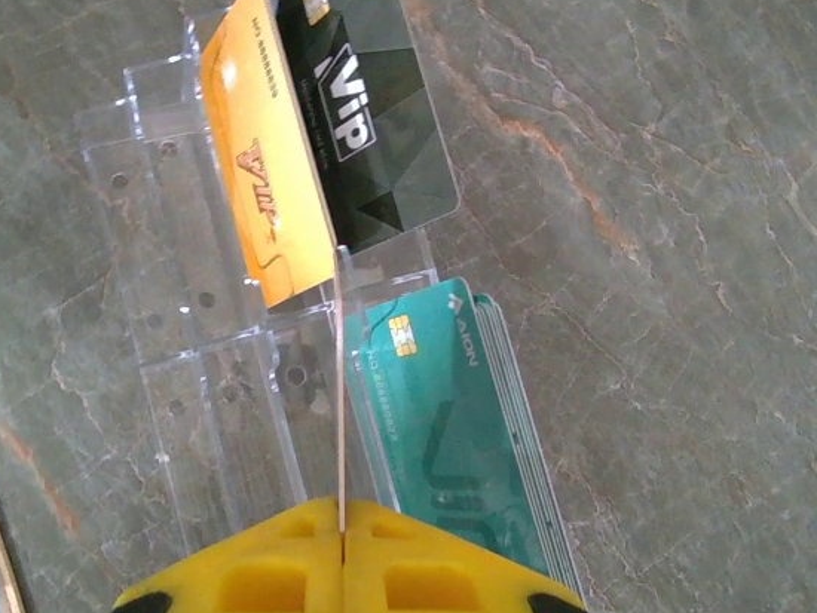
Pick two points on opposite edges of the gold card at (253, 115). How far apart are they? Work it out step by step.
True size ≈ 8.9 cm
Edges: (227, 15), (301, 291)
Size in the image = √((301 - 227)² + (291 - 15)²) = 286 px
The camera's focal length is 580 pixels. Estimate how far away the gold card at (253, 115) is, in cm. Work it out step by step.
Distance from the camera = focal length · true size / size in the image = 580 · 8.9 / 286 = 18.0 cm
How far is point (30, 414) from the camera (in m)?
0.232
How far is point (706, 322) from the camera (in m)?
0.272
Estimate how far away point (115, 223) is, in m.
0.244
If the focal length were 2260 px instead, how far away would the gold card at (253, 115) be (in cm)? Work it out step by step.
Distance from the camera = focal length · true size / size in the image = 2260 · 8.9 / 286 = 70.3 cm
